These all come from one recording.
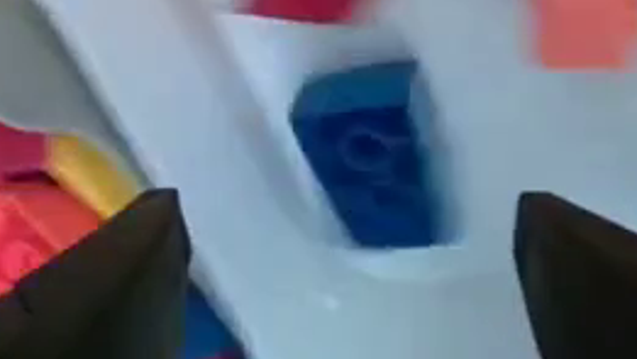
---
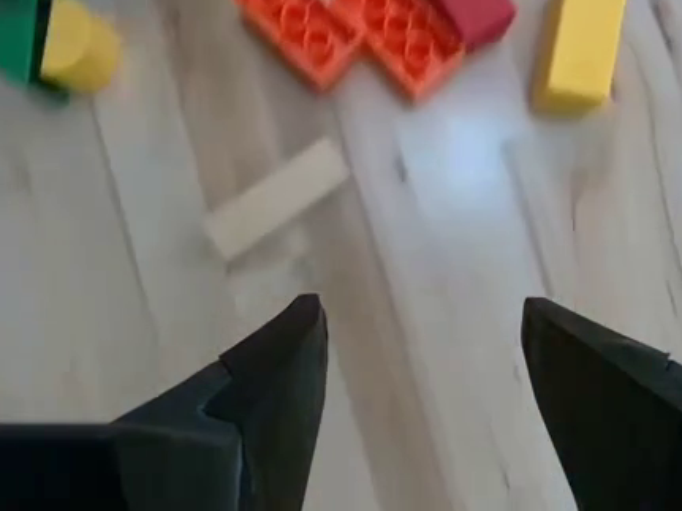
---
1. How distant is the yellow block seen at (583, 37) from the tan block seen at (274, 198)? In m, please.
0.166 m.
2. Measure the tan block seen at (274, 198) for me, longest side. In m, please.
0.076 m.
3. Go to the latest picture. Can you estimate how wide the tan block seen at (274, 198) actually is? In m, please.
0.024 m.
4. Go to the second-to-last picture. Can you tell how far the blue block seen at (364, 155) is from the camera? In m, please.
0.209 m.
